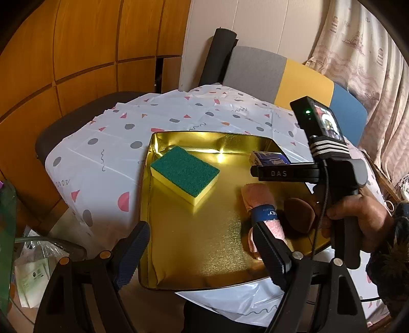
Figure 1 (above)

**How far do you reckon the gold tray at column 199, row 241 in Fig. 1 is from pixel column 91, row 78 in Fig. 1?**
847 millimetres

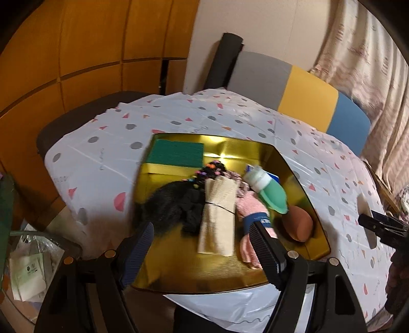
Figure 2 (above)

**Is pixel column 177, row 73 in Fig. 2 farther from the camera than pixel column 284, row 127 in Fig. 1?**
Yep

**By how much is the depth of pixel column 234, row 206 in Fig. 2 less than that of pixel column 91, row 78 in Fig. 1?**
302 millimetres

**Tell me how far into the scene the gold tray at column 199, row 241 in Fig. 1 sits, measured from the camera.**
207 millimetres

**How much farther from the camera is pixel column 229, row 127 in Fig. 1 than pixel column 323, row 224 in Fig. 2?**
194 millimetres

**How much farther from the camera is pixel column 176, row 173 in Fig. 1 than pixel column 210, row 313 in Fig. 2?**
102 millimetres

